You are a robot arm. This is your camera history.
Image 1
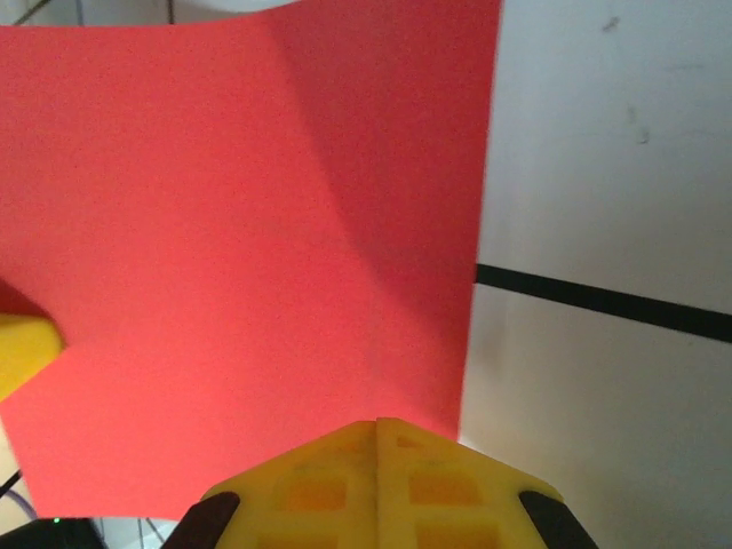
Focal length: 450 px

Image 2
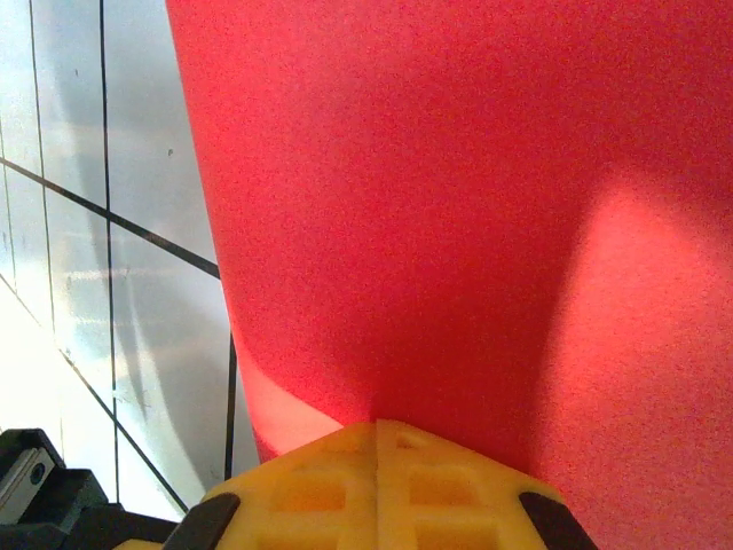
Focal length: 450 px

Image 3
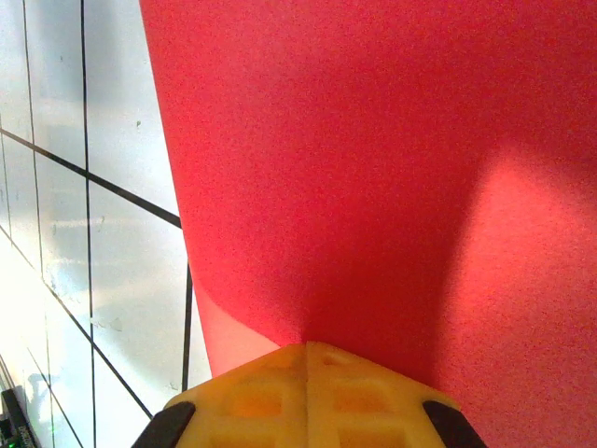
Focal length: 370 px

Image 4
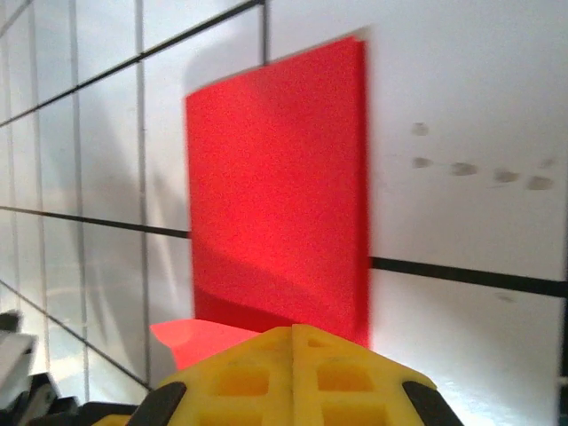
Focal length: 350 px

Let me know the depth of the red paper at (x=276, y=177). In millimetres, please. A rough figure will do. 139
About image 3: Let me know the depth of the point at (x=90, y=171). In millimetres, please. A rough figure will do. 184
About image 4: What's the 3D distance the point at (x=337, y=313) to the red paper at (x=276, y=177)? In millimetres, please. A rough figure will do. 56
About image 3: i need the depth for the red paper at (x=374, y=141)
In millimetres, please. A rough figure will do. 68
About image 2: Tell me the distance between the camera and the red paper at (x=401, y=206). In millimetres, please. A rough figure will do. 75
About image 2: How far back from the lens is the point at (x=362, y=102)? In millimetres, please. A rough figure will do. 75
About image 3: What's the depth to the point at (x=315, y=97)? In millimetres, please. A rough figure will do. 75
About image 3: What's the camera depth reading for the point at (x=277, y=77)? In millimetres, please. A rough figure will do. 80
